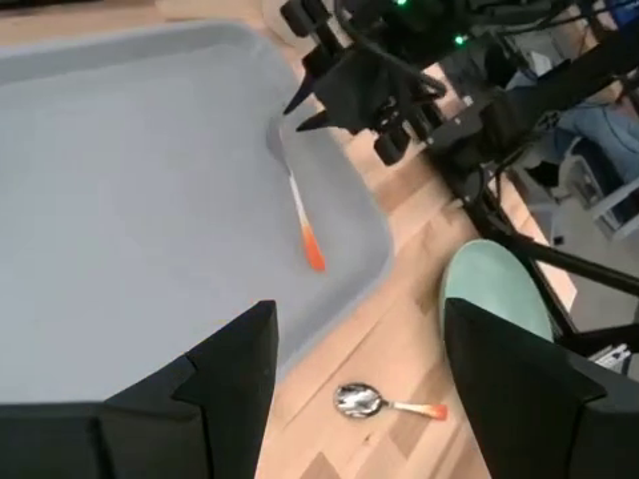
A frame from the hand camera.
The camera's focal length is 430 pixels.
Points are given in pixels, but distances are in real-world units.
1. Please give distance of point (148,64) from point (257,413). Tell me briefly.
The estimated distance from point (257,413) to point (148,64) is 17.7 inches.
2. Looking from the camera, how much further away is point (455,453) than point (257,413)? Tell me briefly.
Relative to point (257,413), point (455,453) is further back by 17.0 inches.
3. Would point (615,228) be farther from the viewpoint than point (284,319)?
Yes
4. Straight-line distance, point (284,319) to point (615,228)? Tell me briefly.
The distance from point (284,319) to point (615,228) is 89.7 inches.
5. Find the depth of point (148,64). Use a full sentence.
From the viewpoint of this photo, point (148,64) is 17.5 inches away.
6. Between point (409,238) and point (438,438), what's closest to the camera? Use a full sentence.
Measured from the camera, the closer of point (409,238) and point (438,438) is point (438,438).
7. How far from point (455,453) is point (438,438)? Use a full sentence.
The direct distance between point (438,438) and point (455,453) works out to 1.3 inches.
